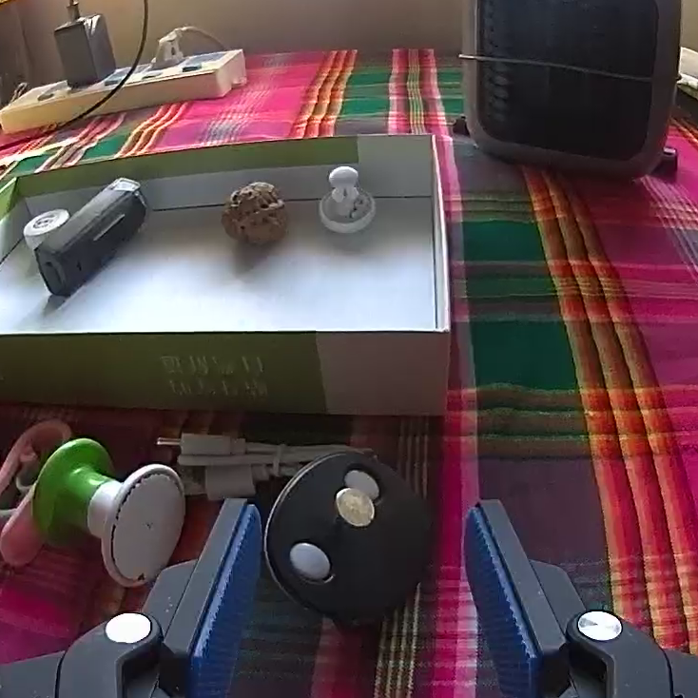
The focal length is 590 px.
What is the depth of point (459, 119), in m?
0.35
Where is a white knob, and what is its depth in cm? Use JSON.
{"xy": [348, 202], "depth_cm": 24.9}
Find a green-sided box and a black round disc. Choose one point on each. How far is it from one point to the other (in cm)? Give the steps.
Green-sided box: pixel (209, 377), depth ≈ 17.6 cm
Black round disc: pixel (348, 539), depth ≈ 13.5 cm
Gap across the image ≈ 5.8 cm
Depth gap = 17.6 - 13.5 = 4.1 cm
Straight-line distance = sqrt(gap across the image^2 + depth gap^2) = sqrt(5.8^2 + 4.1^2) = 7.1 cm
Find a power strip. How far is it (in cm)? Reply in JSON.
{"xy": [134, 87], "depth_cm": 44.6}
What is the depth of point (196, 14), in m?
0.57
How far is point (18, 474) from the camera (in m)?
0.16
